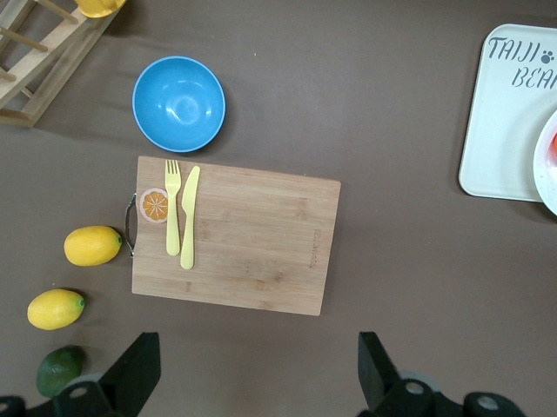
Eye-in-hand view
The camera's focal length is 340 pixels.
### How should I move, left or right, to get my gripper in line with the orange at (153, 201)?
Left.

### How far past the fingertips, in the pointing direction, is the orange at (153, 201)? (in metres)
Roughly 0.39 m.

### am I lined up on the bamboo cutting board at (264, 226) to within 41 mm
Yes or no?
Yes.

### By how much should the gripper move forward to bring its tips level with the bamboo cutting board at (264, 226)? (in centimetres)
Roughly 40 cm.

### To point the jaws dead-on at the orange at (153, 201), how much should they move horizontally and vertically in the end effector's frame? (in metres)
Left by 0.20 m and up by 0.04 m.

